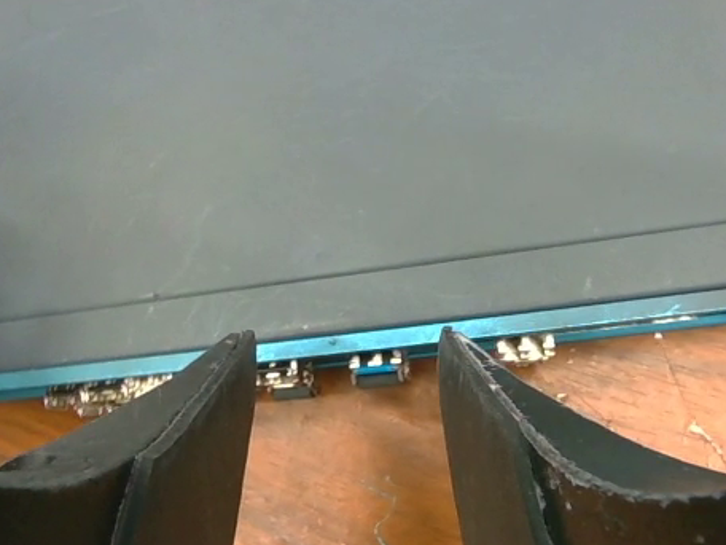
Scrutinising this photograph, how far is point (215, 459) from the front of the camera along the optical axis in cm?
10.4

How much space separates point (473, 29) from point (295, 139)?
0.060m

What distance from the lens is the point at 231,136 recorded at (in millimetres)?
186

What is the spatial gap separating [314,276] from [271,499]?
0.078 m

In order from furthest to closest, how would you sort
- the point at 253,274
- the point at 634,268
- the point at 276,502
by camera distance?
the point at 276,502, the point at 253,274, the point at 634,268

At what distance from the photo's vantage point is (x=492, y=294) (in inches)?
6.22

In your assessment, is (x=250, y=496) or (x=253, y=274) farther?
(x=250, y=496)

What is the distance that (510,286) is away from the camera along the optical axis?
15.8 cm

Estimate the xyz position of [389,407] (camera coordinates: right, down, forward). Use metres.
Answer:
(0.008, 0.042, 0.198)

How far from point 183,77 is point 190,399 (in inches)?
5.12

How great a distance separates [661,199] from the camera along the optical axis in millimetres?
156

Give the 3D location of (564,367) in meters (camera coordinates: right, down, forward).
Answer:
(0.061, 0.029, 0.190)

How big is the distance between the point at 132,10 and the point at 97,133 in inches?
1.81

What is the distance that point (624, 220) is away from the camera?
0.513 feet

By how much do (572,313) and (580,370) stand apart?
4.3cm

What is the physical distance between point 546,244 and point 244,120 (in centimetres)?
9.5

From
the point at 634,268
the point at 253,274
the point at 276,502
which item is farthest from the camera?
the point at 276,502

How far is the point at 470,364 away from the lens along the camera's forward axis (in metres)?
0.118

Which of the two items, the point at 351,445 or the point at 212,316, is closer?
the point at 212,316

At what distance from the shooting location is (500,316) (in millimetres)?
157

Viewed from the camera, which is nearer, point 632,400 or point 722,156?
point 722,156

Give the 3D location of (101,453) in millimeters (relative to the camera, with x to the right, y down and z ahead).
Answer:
(-32, 22, 76)

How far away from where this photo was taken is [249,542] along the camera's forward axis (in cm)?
19.5
